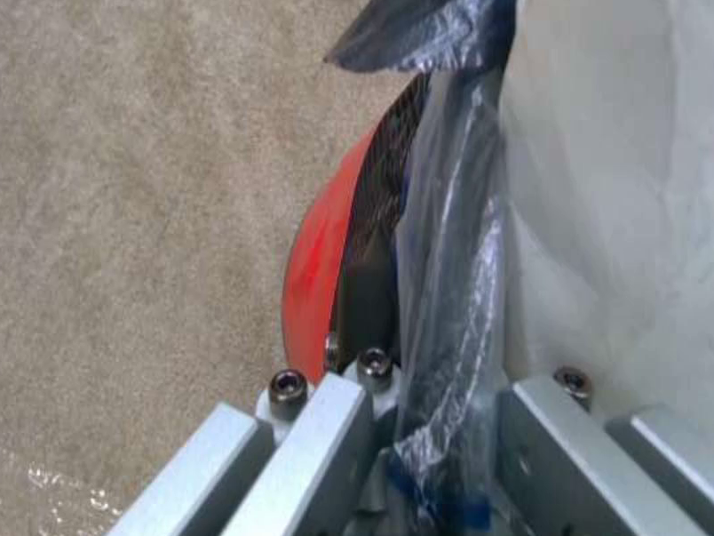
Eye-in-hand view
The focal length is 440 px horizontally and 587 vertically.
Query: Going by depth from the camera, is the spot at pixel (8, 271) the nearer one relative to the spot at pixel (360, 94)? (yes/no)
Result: Yes.
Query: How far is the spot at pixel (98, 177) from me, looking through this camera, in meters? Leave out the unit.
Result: 0.411
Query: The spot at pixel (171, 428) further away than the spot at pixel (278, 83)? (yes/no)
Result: No.
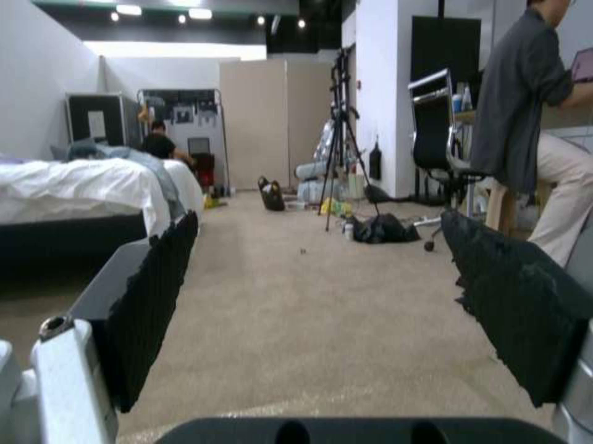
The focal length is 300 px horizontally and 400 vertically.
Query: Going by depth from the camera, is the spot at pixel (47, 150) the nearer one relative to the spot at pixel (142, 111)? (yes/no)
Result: Yes.
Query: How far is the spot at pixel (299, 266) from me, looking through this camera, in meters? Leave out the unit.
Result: 2.022
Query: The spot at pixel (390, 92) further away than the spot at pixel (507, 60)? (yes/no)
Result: Yes.
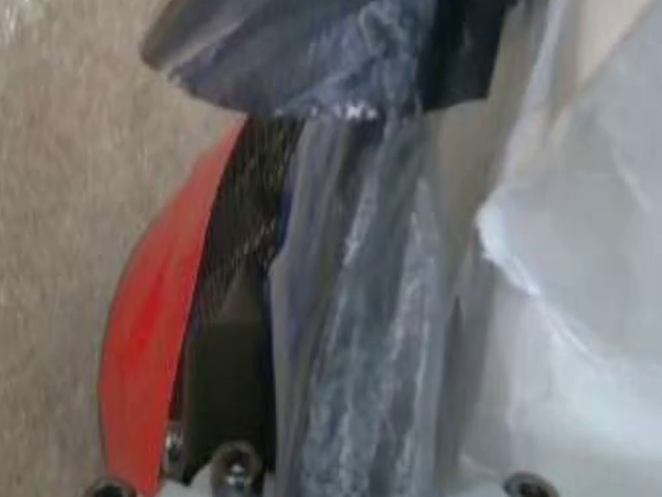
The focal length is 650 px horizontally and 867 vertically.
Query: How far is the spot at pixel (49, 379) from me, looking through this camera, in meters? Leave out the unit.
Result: 0.326
